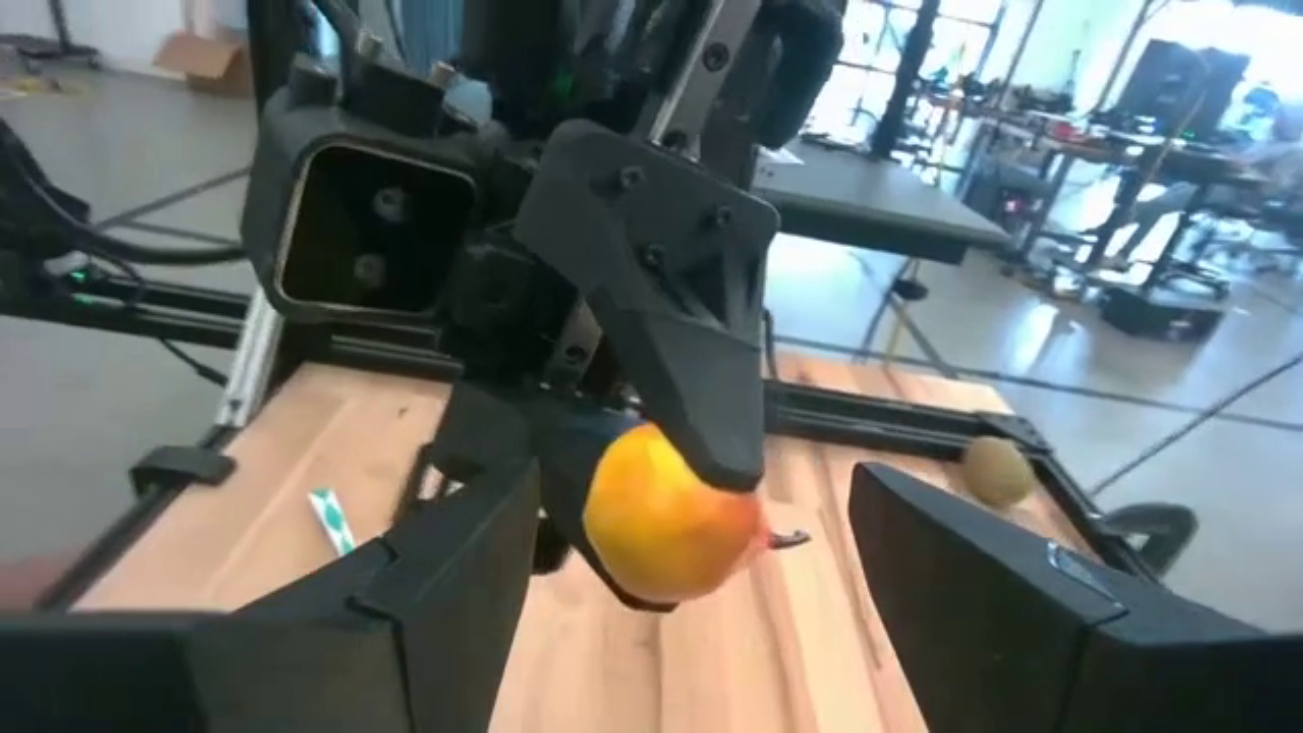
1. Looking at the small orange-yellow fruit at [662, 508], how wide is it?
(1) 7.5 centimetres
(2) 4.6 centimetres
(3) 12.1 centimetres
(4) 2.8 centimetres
(4)
